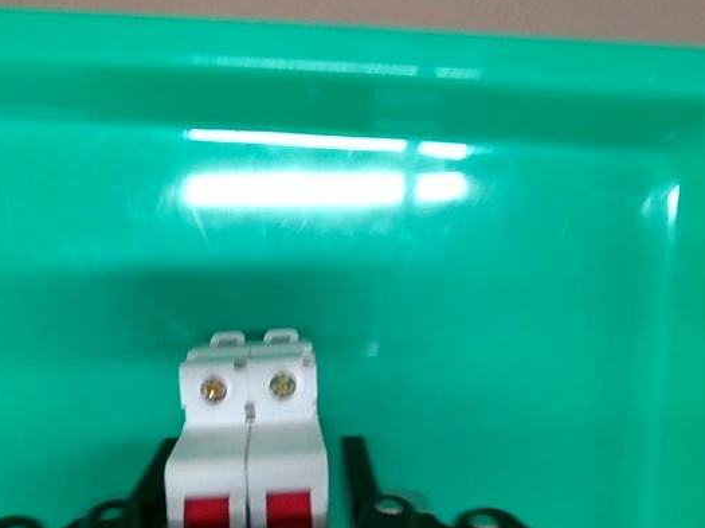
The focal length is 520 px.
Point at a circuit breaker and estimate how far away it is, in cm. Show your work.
Location: (250, 468)
Edge pixels: (167, 461), (326, 461)
Size in pixels = 326 - 167 = 159 px
True size ≈ 3.6 cm
Distance from the camera = focal length * true size / size in pixels = 520 * 3.6 / 159 = 11.8 cm
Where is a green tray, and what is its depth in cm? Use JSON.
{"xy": [294, 97], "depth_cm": 16.0}
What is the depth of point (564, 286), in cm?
17.8
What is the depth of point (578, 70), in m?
0.148
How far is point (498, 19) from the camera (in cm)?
17.2
